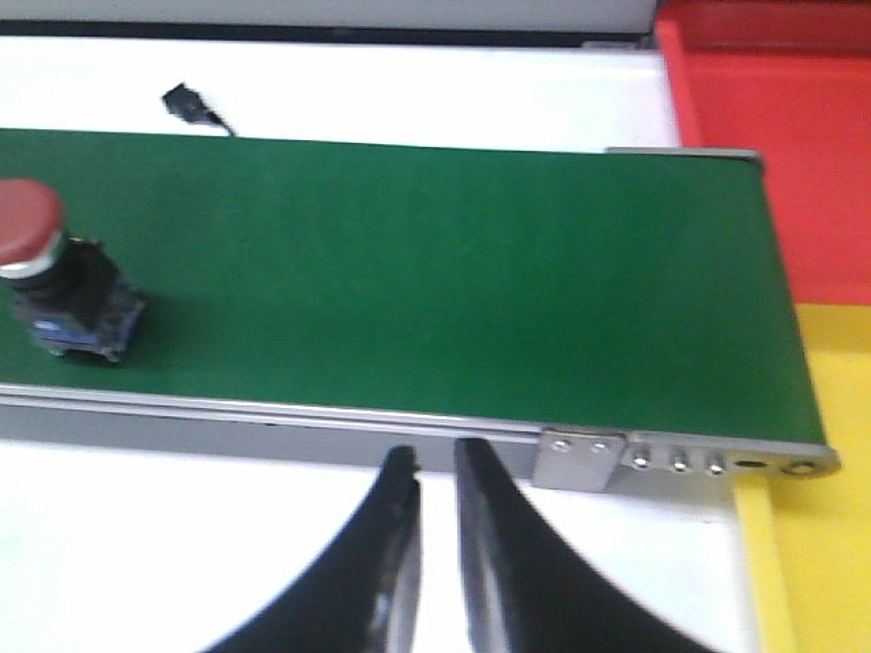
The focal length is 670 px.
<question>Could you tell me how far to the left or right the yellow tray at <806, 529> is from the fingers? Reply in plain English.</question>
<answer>The left/right displacement of the yellow tray at <806, 529> relative to the tool tip is 16.6 centimeters to the right.</answer>
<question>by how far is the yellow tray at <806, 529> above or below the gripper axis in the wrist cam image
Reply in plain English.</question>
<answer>In the tool frame, the up-or-down offset from the tool line to the yellow tray at <806, 529> is 13.1 centimeters down.</answer>
